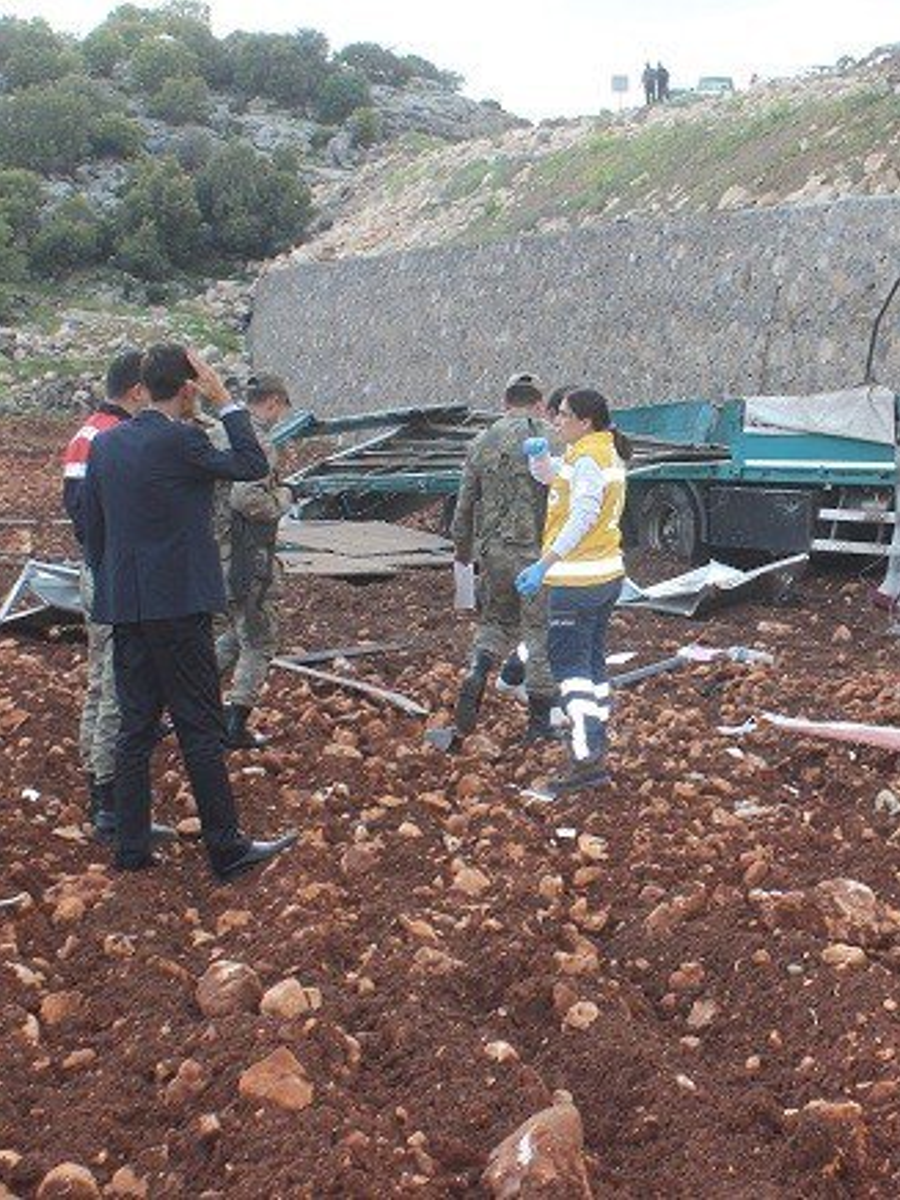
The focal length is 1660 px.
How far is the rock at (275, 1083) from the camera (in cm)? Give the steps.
Opposite edges: (236, 1087), (314, 1087)
True size ~ 18.3 cm
Size in pixels = 314 - 236 = 78 px
Depth = focal length * true size / size in pixels = 1660 * 18.3 / 78 = 389.5 cm
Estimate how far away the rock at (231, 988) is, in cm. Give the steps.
Opposite edges: (193, 990), (261, 990)
True size ~ 18.4 cm
Size in pixels = 261 - 193 = 68 px
Depth = focal length * true size / size in pixels = 1660 * 18.4 / 68 = 449.2 cm
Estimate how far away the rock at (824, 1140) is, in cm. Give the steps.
Opposite edges: (829, 1098), (829, 1180)
True size ~ 18.6 cm
Size in pixels = 1180 - 1098 = 82 px
Depth = focal length * true size / size in pixels = 1660 * 18.6 / 82 = 376.5 cm
